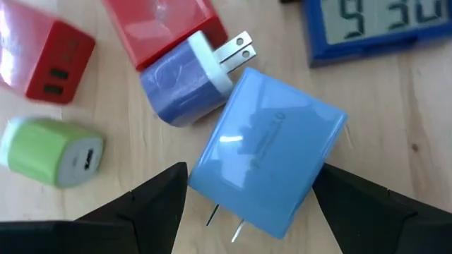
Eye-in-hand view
Prompt: Is a small rightward camera yaw a good way to centre the red plug adapter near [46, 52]?
Response: no

Prompt: If the picture were flipped upside down, would the red plug adapter be above the green charger block near [51, 151]?
Response: no

Prompt: Reading the photo row by row from the top, which of the green charger block near [51, 151] or the red plug adapter would you reach first?
Response: the red plug adapter

